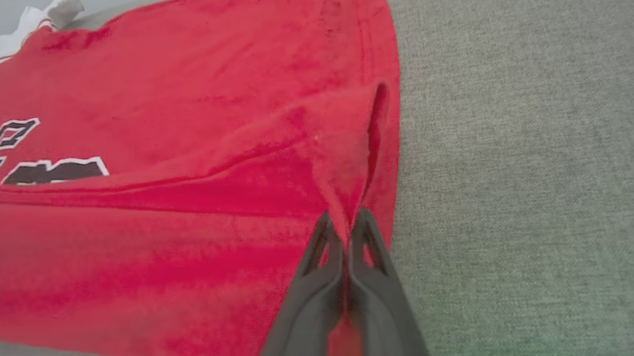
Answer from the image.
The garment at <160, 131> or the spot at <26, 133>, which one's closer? the garment at <160, 131>
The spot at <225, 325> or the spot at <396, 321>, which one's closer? the spot at <396, 321>
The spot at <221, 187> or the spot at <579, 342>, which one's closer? the spot at <579, 342>
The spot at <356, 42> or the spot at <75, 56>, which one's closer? the spot at <356, 42>
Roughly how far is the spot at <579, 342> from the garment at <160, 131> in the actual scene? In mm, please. 188 mm
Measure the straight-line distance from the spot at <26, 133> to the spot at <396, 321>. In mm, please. 255 mm
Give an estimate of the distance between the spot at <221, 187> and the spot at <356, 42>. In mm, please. 95 mm
